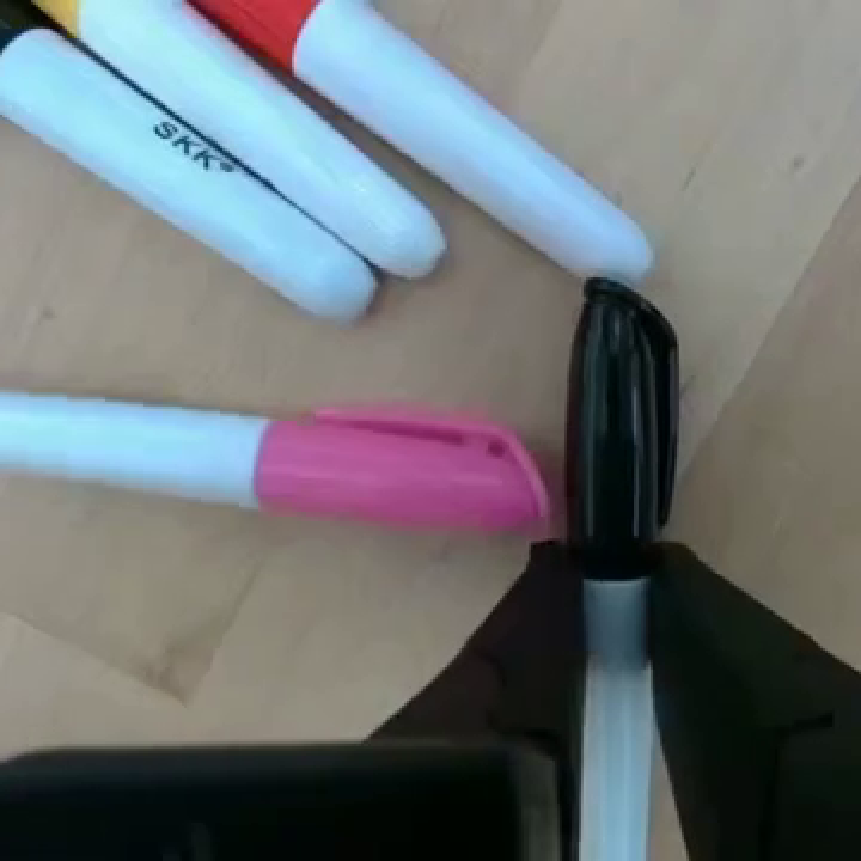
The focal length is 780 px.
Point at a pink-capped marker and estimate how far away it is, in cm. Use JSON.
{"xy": [216, 455], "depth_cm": 9.9}
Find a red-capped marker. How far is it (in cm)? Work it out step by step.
Pixel: (431, 108)
Edge pixels: (409, 153), (458, 82)
Size in the image = √((458 − 409)² + (153 − 82)²) = 86 px
Physical size ≈ 1.0 cm
Depth = focal length × physical size / size in the image = 780 × 1.0 / 86 = 9.1 cm
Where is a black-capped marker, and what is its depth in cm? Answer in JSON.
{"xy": [615, 431], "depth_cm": 9.2}
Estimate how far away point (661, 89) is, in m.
0.101
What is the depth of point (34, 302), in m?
0.103
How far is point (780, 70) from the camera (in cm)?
10.1
